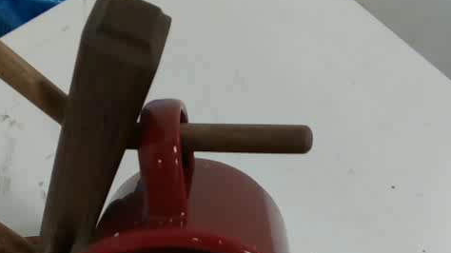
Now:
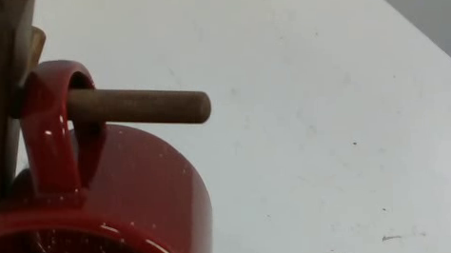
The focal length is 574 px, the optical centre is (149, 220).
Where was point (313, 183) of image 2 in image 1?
[354, 224]
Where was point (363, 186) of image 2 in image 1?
[403, 229]
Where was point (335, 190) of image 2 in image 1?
[375, 232]
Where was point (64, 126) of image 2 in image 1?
[177, 156]
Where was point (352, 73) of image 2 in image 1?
[387, 120]
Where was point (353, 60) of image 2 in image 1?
[388, 107]
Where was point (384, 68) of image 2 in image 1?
[418, 116]
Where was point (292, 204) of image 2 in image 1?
[334, 244]
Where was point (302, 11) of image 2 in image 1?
[337, 62]
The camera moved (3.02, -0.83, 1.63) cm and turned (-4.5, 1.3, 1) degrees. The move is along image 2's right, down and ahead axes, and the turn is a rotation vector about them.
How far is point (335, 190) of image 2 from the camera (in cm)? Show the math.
Match in image 1: (375, 232)
Lens distortion: small
Corrected for the turn = (375, 232) rotated by (4.5, -1.3, -1) degrees = (360, 183)
Shift in x = 360 - 335 = 25 px
Pixels from centre = 360 - 149 = 211 px
Depth = (focal length * move right - pixels from centre * move ahead) / shift = (574 * 3.02 - 211 * 1.63) / 25 = (1733.48 - 343.93) / 25 = 1389.55 / 25 = 55.6 cm
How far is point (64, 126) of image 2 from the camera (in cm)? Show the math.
Match in image 1: (177, 156)
Lens distortion: small
Corrected for the turn = (177, 156) rotated by (4.5, -1.3, -1) degrees = (163, 110)
Shift in x = 163 - 64 = 99 px
Pixels from centre = 163 - 149 = 14 px
Depth = (focal length * move right - pixels from centre * move ahead) / shift = (574 * 3.02 - 14 * 1.63) / 99 = (1733.48 - 22.82) / 99 = 1710.66 / 99 = 17.3 cm
